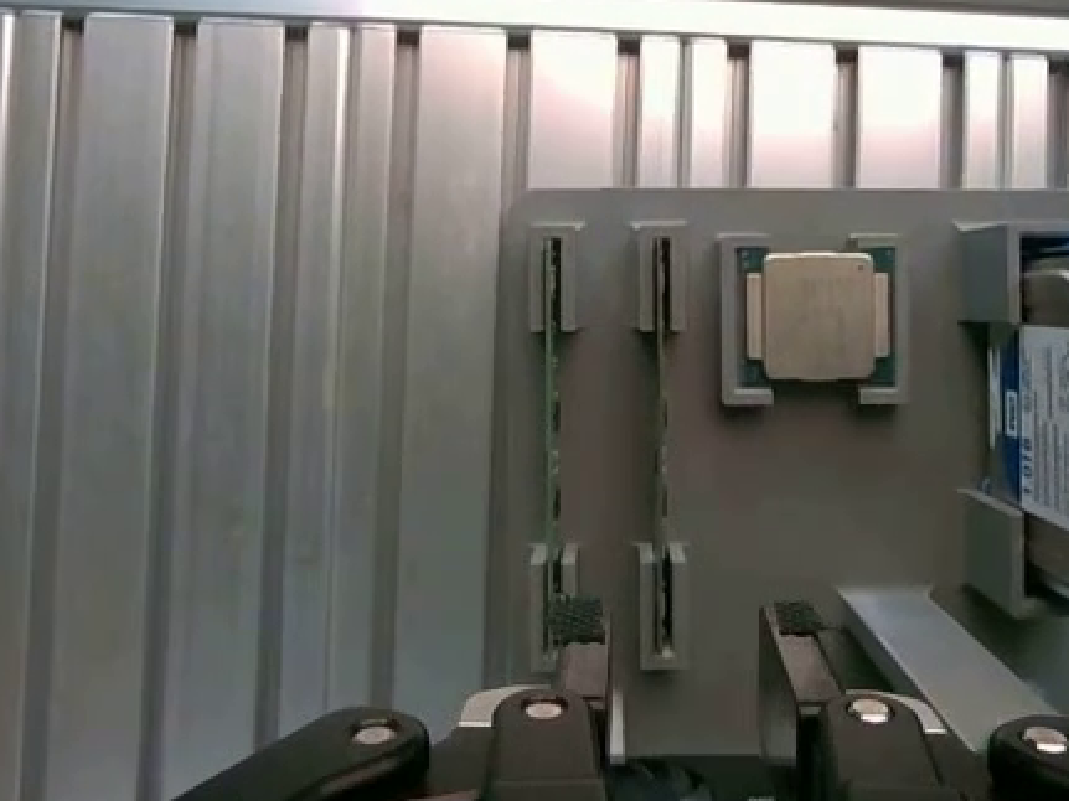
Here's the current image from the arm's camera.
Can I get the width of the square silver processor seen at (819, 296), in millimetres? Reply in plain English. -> To fit around the square silver processor seen at (819, 296), the fingers should spread 42 mm.
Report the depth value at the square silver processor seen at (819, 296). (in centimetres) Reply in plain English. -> The range from the camera to the square silver processor seen at (819, 296) is 33 cm.
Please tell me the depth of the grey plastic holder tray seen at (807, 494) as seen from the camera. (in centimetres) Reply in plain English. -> In camera coordinates, the grey plastic holder tray seen at (807, 494) has a depth of 34 cm.
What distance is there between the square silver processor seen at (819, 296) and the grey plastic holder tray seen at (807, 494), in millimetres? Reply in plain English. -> distance from the square silver processor seen at (819, 296) to the grey plastic holder tray seen at (807, 494) is roughly 71 mm
